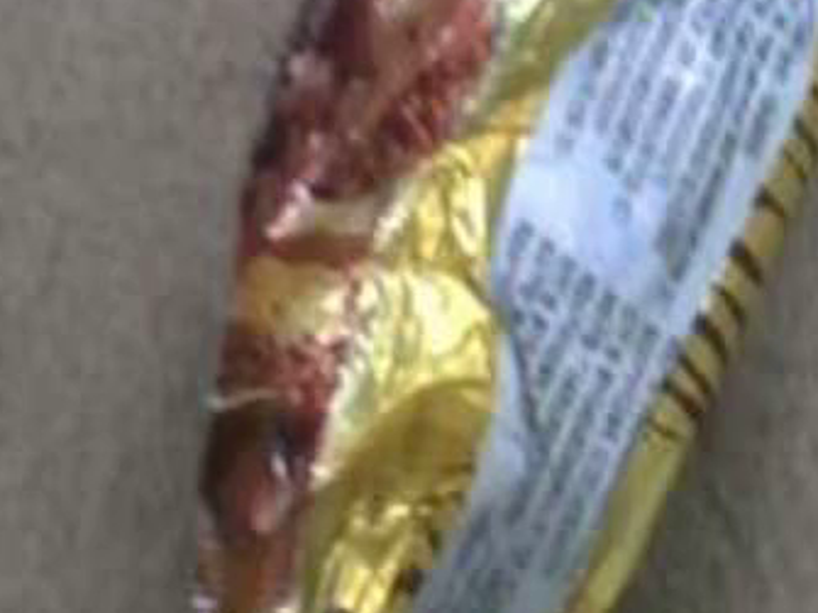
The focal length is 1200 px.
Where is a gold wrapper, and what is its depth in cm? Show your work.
Position in the image: (511, 203)
Opposite edges: (242, 185), (715, 390)
Apparent size = sqrt((715 - 242)**2 + (390 - 185)**2) = 516 px
Actual size ~ 6.5 cm
Distance from the camera = focal length * actual size / apparent size = 1200 * 6.5 / 516 = 15.1 cm
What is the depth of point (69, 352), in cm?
17.4
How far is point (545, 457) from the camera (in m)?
0.148
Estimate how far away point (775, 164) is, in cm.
16.2
